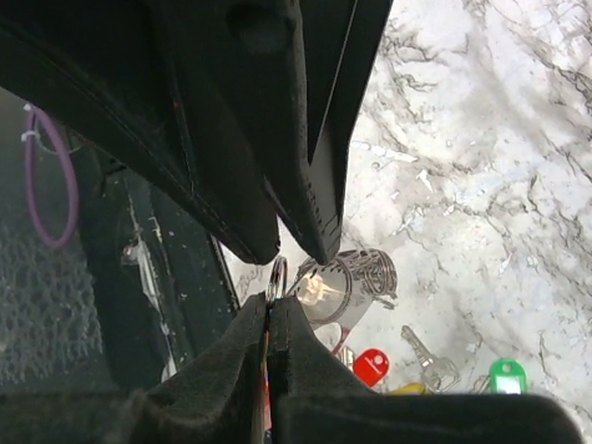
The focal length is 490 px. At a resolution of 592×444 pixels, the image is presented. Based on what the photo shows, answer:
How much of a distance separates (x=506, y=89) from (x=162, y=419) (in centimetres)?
40.0

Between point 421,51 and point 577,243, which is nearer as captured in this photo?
point 577,243

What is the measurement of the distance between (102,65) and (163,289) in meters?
0.366

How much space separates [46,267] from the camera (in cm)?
47.3

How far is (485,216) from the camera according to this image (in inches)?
14.04

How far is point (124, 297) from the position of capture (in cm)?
43.5

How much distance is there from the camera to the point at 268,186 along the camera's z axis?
3.91 inches

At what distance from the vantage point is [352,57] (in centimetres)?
11.6

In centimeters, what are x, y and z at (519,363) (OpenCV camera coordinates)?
(14.9, 9.4, 32.2)

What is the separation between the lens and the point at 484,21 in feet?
1.313

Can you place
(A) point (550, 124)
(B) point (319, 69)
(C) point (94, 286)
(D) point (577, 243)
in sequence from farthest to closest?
1. (C) point (94, 286)
2. (A) point (550, 124)
3. (D) point (577, 243)
4. (B) point (319, 69)

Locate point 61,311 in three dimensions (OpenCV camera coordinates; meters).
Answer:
(-0.219, 0.084, 0.453)

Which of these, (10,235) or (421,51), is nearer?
(421,51)

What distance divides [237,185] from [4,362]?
45.4 cm

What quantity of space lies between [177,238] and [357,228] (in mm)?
162

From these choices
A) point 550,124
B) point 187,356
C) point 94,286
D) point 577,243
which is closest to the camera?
point 577,243

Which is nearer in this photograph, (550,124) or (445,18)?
(550,124)

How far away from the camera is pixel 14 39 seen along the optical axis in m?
0.068

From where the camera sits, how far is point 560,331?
0.320 metres

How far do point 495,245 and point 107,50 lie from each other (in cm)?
32.2

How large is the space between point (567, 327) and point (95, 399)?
35.0cm

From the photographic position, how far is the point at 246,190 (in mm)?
123

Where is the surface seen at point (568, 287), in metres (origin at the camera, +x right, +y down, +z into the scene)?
(0.183, 0.044, 0.326)
